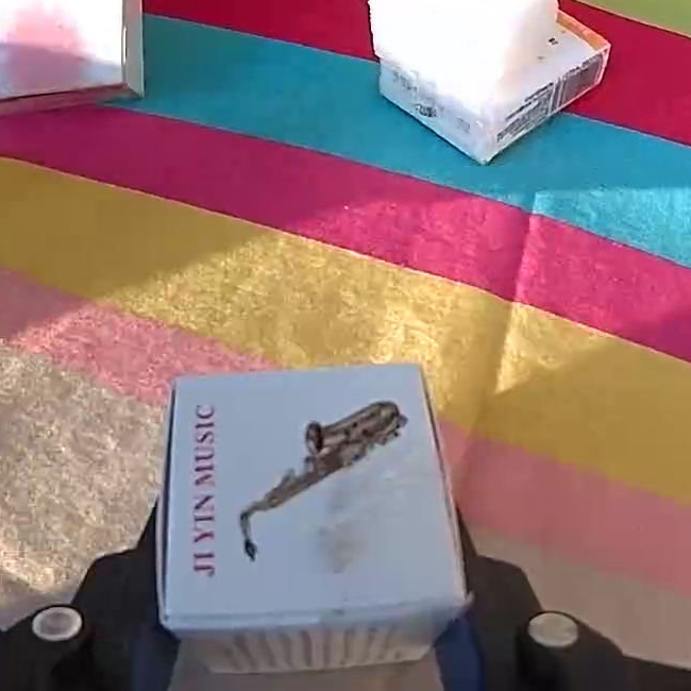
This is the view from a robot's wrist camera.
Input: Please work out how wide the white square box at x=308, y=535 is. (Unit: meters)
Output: Looks like 0.041 meters.
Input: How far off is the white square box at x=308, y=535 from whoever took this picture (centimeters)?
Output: 8.5 centimeters.
